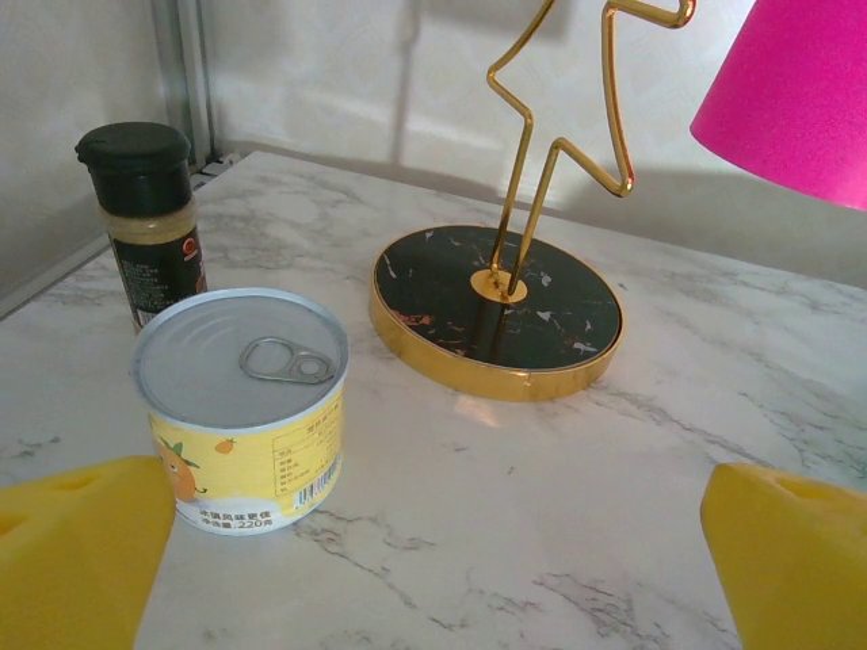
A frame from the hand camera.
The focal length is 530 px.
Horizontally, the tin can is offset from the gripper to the left.
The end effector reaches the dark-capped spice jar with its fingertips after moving 0.124 metres left, 0.003 metres up and 0.142 metres forward.
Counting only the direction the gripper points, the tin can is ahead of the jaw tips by 0.067 metres.
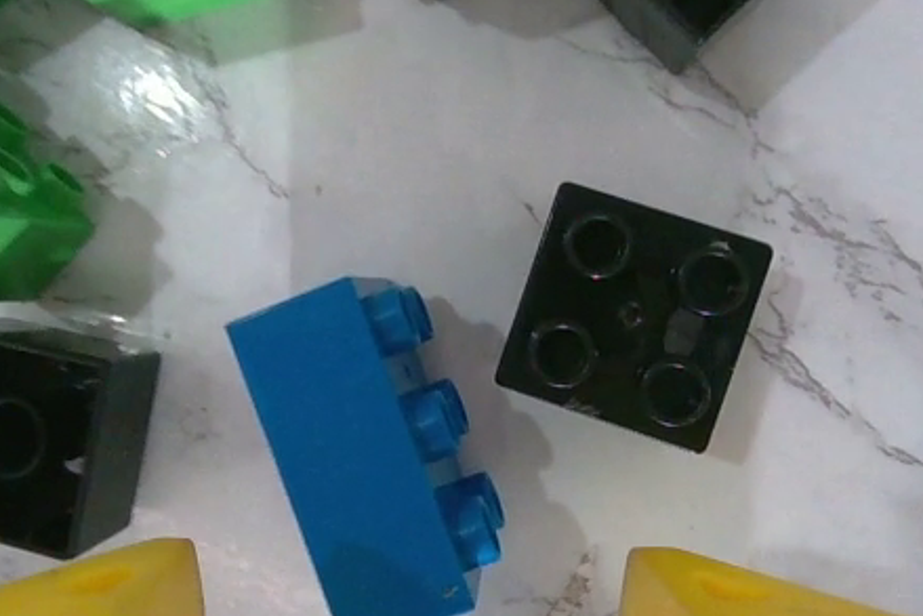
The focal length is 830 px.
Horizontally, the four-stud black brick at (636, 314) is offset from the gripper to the right.
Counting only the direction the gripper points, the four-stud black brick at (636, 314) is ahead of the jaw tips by 0.034 metres.
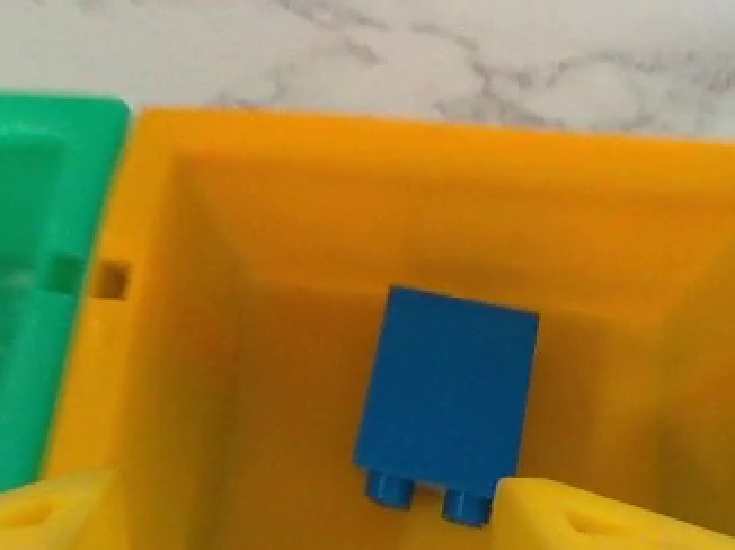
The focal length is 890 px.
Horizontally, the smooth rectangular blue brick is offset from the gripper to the right.
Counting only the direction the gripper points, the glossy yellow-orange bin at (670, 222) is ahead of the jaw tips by 0.069 metres.
